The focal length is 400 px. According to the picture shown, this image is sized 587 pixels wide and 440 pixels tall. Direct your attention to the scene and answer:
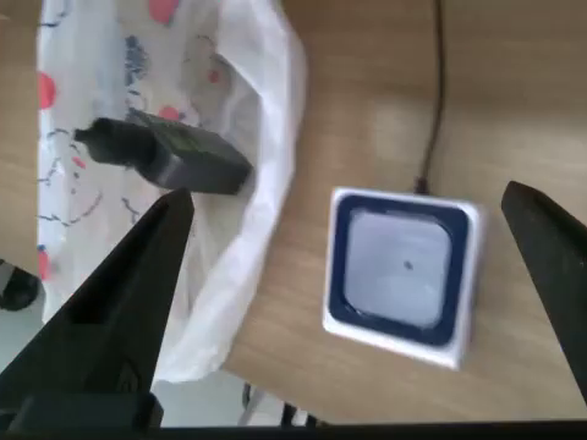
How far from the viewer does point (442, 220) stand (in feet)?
0.747

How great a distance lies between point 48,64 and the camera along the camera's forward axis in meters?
0.296

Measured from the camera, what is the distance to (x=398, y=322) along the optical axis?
0.771ft

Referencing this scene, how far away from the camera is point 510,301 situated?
0.253 m

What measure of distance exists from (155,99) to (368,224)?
24.7cm

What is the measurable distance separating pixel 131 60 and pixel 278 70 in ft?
0.481

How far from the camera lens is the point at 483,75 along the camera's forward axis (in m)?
0.268

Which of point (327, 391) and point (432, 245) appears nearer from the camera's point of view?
point (432, 245)

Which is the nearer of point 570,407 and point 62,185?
point 570,407

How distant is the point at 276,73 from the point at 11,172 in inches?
17.53

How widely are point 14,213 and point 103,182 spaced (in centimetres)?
27.8

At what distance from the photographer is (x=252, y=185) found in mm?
356

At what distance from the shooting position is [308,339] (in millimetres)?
319

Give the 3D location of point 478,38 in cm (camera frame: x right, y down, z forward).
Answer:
(12.9, -12.7, 27.1)

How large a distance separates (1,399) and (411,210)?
21.0 cm

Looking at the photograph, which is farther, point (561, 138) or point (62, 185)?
point (62, 185)

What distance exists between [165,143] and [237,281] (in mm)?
119

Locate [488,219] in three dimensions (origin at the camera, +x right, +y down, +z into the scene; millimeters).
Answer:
(131, 0, 262)

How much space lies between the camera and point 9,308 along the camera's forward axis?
161.3 centimetres

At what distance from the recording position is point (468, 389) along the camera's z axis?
262 mm

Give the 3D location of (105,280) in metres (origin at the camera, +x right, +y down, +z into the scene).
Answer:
(-0.041, 0.013, 0.089)

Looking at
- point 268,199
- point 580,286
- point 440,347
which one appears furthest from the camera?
point 268,199

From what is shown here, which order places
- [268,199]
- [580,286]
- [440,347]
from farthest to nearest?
[268,199], [440,347], [580,286]
